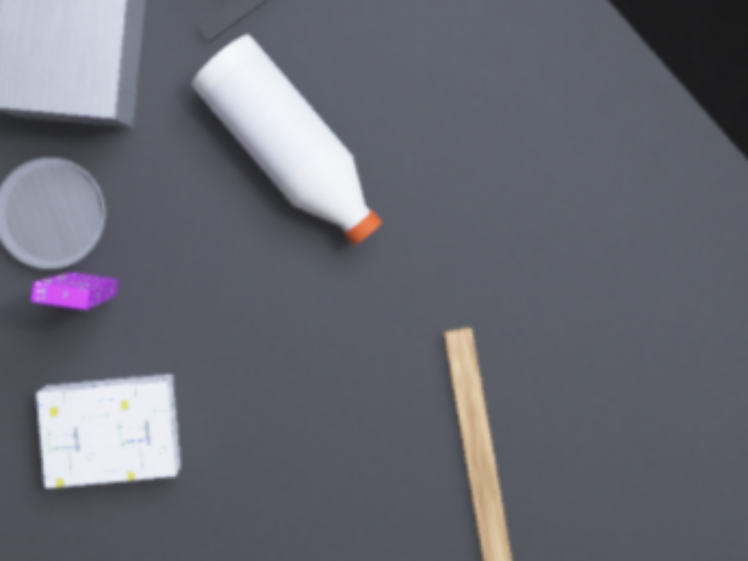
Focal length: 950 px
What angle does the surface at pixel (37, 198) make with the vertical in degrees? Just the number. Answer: 90
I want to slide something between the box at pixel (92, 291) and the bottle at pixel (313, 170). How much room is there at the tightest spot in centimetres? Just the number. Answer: 16
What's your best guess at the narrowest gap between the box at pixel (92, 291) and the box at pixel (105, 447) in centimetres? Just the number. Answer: 7
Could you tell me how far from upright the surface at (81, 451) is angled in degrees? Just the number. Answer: 90
